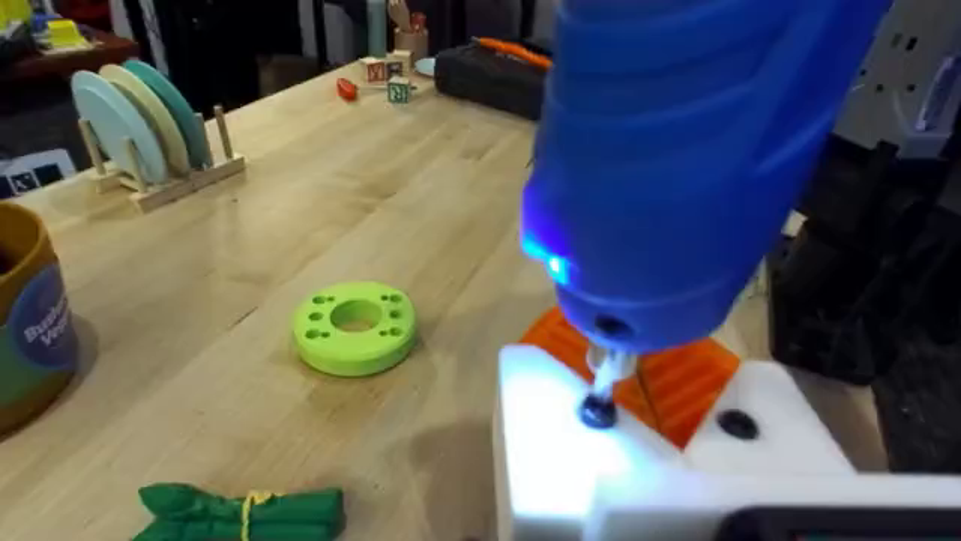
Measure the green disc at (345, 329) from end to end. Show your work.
Actual span ≈ 8.4 cm
Opposite edges: (295, 329), (415, 329)
Apparent span = 415 − 295 = 120 px
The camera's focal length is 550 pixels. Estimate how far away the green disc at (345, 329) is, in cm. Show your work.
Distance from the camera = focal length × actual span / apparent span = 550 × 8.4 / 120 = 38.5 cm
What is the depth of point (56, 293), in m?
0.325
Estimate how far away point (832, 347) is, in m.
0.401
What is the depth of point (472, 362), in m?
0.395
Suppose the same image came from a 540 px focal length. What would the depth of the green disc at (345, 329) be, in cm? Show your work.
Distance from the camera = focal length × actual span / apparent span = 540 × 8.4 / 120 = 37.8 cm
